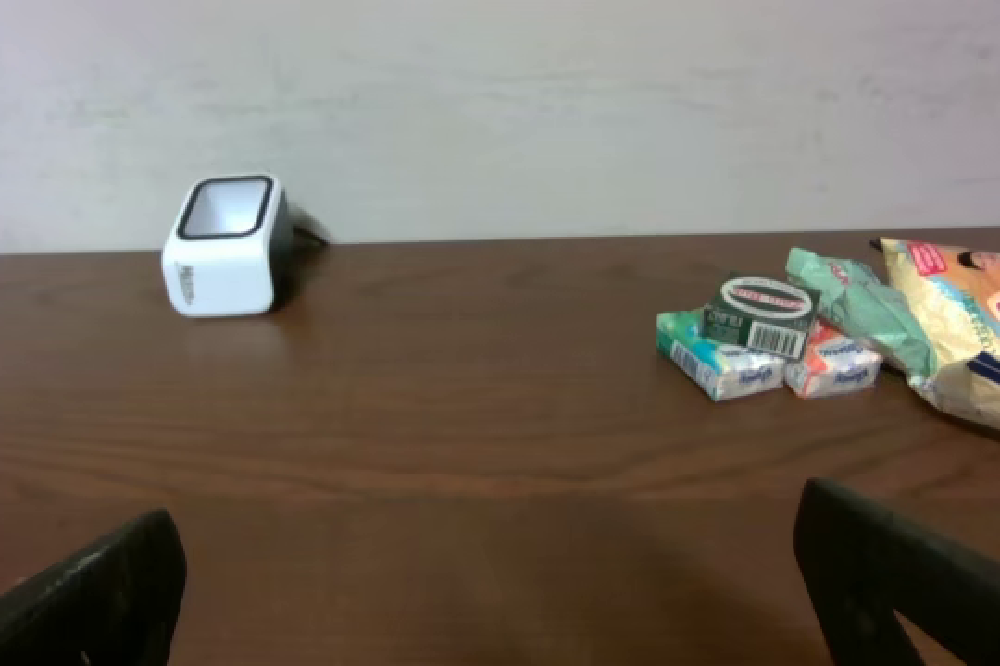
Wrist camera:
Is the snack bag at (949, 278) at a distance of less than 9 inches from the tips of the gripper fingers? Write 1 for yes and 0 for no. Answer: 0
Is the dark green box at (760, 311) at a distance of less than 20 inches from the tips of the gripper fingers? Write 1 for yes and 0 for no. Answer: 1
Is the pale green packet at (862, 304) at a distance of less than 8 inches from the tips of the gripper fingers? Write 1 for yes and 0 for no. Answer: 0
